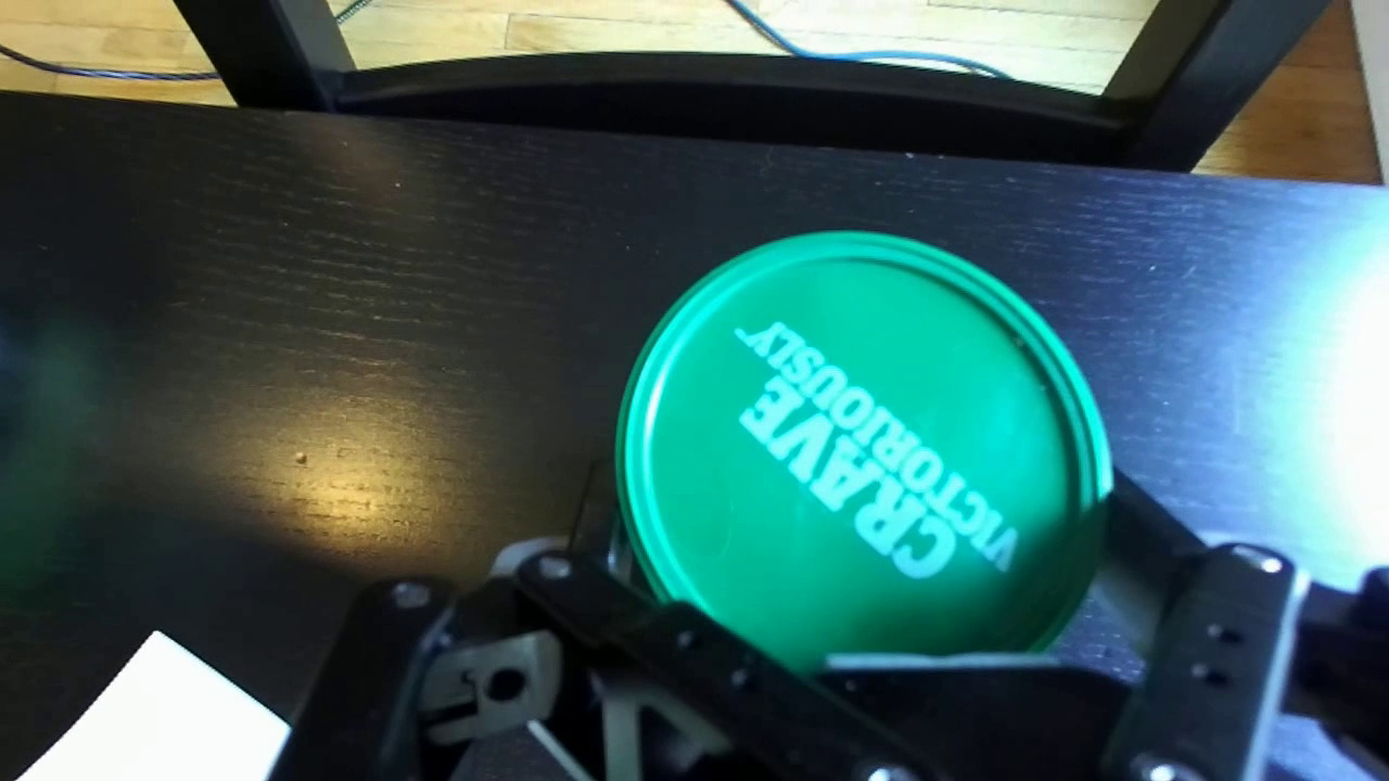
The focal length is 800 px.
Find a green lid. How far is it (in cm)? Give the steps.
Pixel: (865, 478)
Edge pixels: (618, 470), (1100, 424)
Span in pixels = sqrt((1100 - 618)^2 + (470 - 424)^2) = 484 px
Physical span: about 8.7 cm
Depth = focal length * physical span / span in pixels = 800 * 8.7 / 484 = 14.4 cm
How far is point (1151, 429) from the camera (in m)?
0.285
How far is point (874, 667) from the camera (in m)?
0.098
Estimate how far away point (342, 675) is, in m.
0.093
